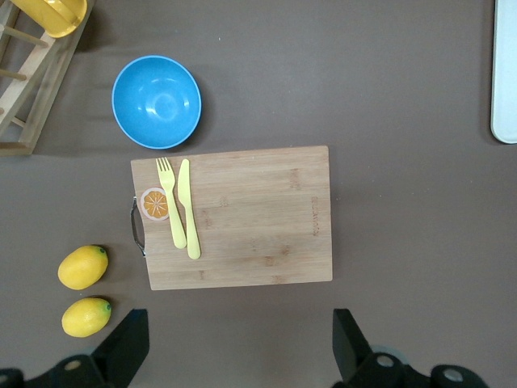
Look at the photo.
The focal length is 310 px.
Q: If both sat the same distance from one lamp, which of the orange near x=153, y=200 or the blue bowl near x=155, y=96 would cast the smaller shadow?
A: the orange
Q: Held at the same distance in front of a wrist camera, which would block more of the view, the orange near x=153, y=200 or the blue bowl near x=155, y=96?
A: the blue bowl
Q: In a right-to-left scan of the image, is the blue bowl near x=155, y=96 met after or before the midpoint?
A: after
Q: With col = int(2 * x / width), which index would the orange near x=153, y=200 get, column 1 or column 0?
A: column 0
